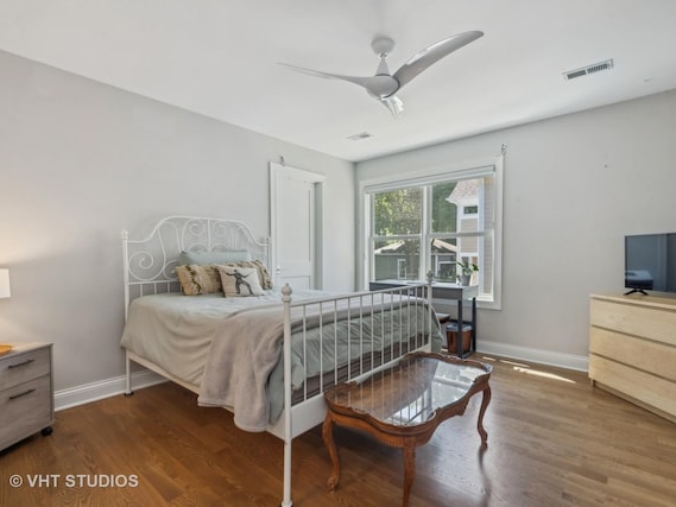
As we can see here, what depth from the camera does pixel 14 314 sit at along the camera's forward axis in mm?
2529

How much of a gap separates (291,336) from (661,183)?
350 centimetres

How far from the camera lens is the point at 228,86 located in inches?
116

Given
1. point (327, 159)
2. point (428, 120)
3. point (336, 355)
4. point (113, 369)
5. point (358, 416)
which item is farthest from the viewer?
point (327, 159)

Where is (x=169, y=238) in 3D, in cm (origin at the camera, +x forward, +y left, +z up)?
(332, 160, 15)

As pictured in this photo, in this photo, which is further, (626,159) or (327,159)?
(327,159)

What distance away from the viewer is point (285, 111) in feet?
11.2

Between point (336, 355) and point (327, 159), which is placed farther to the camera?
point (327, 159)

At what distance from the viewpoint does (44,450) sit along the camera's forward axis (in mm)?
2163

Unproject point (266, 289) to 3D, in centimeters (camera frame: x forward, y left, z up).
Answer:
(338, 69, -35)

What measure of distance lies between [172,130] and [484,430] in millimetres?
3611

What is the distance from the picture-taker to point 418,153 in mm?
4625

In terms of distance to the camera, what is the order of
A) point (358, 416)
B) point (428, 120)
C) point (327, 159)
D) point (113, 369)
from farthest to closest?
1. point (327, 159)
2. point (428, 120)
3. point (113, 369)
4. point (358, 416)

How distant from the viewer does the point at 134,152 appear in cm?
309

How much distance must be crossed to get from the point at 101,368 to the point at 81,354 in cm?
20

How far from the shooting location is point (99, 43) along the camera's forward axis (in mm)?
2374

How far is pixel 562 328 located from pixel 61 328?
4546 mm

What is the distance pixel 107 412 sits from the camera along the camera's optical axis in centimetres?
265

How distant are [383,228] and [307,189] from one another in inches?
51.4

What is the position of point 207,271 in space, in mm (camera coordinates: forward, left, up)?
(3095, 1158, -159)

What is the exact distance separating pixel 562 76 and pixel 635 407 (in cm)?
267

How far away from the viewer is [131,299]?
306 centimetres

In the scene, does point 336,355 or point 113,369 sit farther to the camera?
point 113,369
